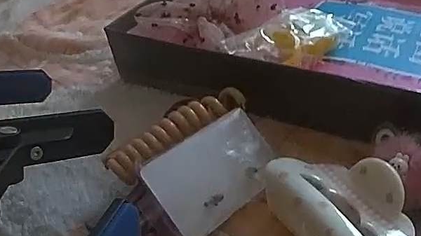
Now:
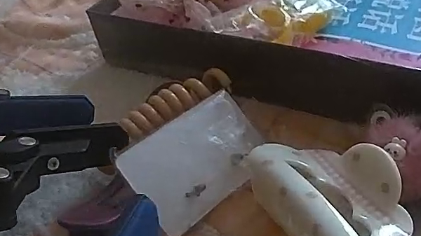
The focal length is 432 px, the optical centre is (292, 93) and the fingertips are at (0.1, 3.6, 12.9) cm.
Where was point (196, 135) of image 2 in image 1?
[214, 149]
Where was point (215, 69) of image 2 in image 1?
[231, 88]
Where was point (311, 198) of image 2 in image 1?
[323, 207]
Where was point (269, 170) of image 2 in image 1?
[284, 182]
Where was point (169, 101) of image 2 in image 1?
[188, 117]
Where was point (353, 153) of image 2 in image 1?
[361, 167]
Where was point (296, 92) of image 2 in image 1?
[306, 110]
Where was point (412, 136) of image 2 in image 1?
[414, 152]
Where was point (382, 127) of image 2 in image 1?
[387, 143]
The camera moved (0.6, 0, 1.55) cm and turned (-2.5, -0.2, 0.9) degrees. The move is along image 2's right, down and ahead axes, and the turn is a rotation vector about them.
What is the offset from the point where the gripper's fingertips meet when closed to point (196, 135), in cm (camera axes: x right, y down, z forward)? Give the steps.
In image 1: (214, 149)
Lens distortion: small
Without the rotation = (214, 149) rotated by (2.5, 0.2, -0.9) degrees = (217, 131)
Disparity in x = 217 - 196 = 21 px
Pixels from centre = 217 - 292 = -75 px
Depth = (focal length × move right - pixels from centre × move ahead) / disparity = (432 × 0.6 - (-75) × 1.55) / 21 = (259.2 - (-116.25)) / 21 = 375.45 / 21 = 17.9 cm
Right of the camera = (x - centre x) × depth / focal length = (196 - 292) × 17.9 / 432 = -4.0 cm
Down from the camera = (y - centre y) × depth / focal length = (135 - 93) × 17.9 / 432 = 1.7 cm
Offset = (right, down, depth) - fingertips = (-4.0, 1.7, 17.9) - (0.1, 3.6, 12.9) = (-4.1, -1.9, 5.0) cm
Between the fingers? no
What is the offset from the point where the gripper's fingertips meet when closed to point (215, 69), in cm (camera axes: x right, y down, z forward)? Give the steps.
In image 1: (231, 88)
Lens distortion: small
Without the rotation = (231, 88) rotated by (2.5, 0.2, -0.9) degrees = (232, 70)
Disparity in x = 232 - 215 = 17 px
Pixels from centre = 232 - 292 = -60 px
Depth = (focal length × move right - pixels from centre × move ahead) / disparity = (432 × 0.6 - (-60) × 1.55) / 17 = (259.2 - (-93)) / 17 = 352.2 / 17 = 20.7 cm
Right of the camera = (x - centre x) × depth / focal length = (215 - 292) × 20.7 / 432 = -3.7 cm
Down from the camera = (y - centre y) × depth / focal length = (69 - 93) × 20.7 / 432 = -1.1 cm
Offset = (right, down, depth) - fingertips = (-3.7, -1.1, 20.7) - (0.1, 3.6, 12.9) = (-3.8, -4.7, 7.8) cm
Between the fingers? no
